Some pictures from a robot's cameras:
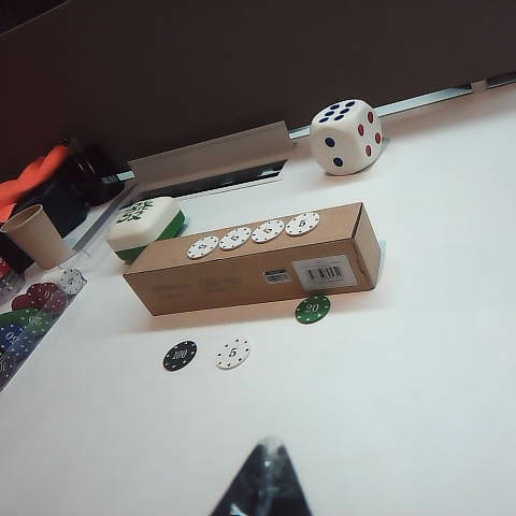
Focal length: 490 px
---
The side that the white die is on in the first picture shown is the right.
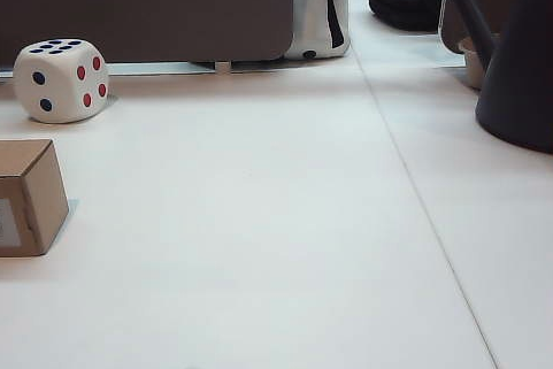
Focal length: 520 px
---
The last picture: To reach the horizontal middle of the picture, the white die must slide right.
